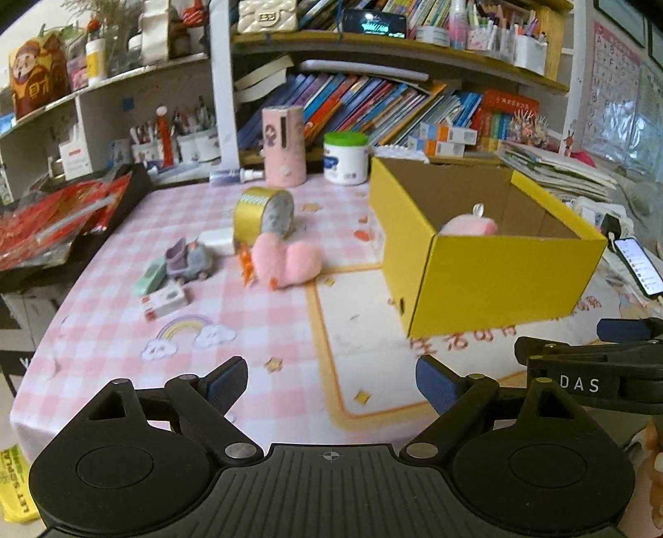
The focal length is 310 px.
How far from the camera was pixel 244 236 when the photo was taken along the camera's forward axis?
38.8 centimetres

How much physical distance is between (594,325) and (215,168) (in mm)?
861

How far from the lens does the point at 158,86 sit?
0.693m

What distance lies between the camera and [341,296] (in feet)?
1.147

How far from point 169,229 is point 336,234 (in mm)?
285

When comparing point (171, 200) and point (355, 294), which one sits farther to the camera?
point (171, 200)

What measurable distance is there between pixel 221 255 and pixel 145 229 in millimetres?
207

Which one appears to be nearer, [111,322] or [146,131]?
[111,322]

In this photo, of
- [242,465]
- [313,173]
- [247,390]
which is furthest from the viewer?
[313,173]

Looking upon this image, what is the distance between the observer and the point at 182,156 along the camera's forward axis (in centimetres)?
74.8

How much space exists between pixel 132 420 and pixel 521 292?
326 millimetres

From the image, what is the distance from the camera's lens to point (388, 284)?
35.9 centimetres

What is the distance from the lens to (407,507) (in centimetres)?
4.3

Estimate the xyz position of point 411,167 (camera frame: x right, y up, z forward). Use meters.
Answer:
(0.107, 0.164, 0.397)

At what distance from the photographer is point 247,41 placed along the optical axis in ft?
1.558

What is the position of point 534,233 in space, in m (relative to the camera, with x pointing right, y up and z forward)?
(0.295, 0.077, 0.382)

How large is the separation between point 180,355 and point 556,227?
1.564 ft

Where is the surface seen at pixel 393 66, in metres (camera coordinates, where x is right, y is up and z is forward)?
(0.155, 0.566, 0.644)

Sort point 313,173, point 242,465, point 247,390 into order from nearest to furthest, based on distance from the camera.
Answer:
point 242,465, point 247,390, point 313,173

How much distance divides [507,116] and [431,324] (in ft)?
2.757

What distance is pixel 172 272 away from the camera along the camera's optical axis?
0.347m

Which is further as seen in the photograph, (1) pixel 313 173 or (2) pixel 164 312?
(1) pixel 313 173

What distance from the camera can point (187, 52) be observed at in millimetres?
517
